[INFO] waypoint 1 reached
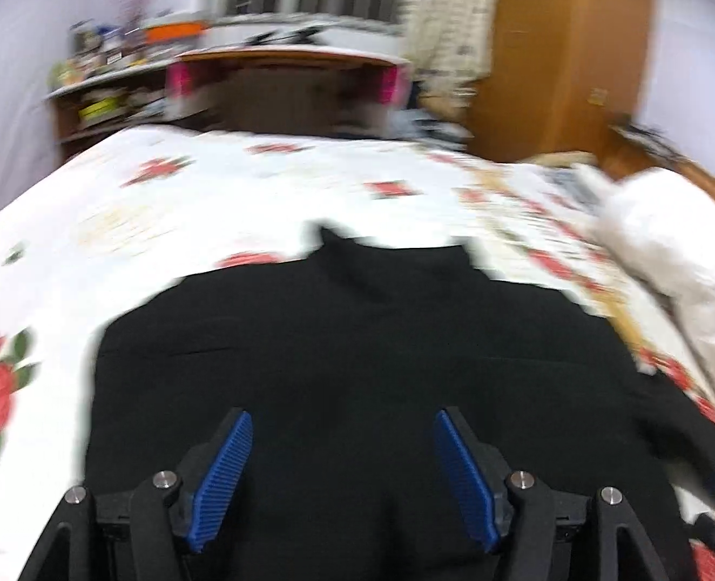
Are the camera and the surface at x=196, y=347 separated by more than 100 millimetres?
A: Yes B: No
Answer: A
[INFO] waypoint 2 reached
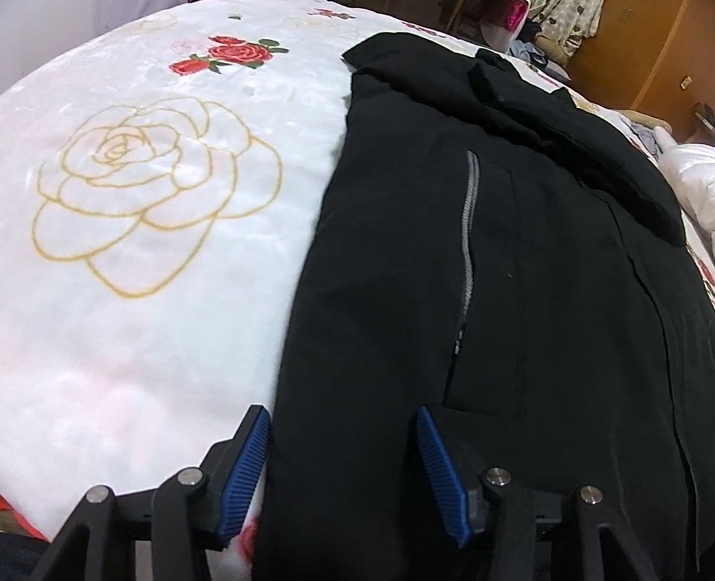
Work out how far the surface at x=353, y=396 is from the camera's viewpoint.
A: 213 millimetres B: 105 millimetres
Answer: B
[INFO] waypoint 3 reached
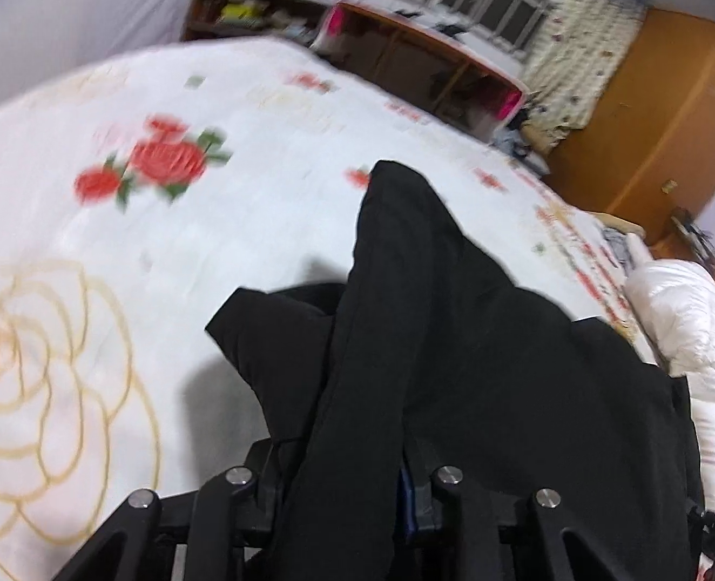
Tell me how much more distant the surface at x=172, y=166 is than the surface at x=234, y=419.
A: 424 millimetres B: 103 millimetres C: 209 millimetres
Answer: B
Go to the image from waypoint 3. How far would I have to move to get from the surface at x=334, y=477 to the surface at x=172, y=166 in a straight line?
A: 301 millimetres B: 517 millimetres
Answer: A
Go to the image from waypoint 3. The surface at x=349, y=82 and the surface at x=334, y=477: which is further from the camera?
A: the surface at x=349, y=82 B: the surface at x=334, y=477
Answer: A
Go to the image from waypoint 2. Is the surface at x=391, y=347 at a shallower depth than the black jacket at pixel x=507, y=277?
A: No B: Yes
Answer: B
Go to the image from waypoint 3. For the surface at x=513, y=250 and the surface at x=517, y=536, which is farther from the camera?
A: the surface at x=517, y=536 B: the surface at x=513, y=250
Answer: B
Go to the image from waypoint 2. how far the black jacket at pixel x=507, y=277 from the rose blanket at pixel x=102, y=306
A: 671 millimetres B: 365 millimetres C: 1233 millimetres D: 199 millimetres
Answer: D
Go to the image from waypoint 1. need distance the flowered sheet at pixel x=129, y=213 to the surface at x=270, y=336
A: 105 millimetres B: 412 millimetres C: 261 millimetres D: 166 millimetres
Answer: B
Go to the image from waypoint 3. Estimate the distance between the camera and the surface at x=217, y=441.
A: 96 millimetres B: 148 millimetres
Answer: B
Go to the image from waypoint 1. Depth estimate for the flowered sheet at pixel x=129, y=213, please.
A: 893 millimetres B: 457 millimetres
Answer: B
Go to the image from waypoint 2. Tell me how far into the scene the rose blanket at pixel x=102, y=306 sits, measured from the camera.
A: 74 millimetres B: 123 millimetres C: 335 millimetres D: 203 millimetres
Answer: B
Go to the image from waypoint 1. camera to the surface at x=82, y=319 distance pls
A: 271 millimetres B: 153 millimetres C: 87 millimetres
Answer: A
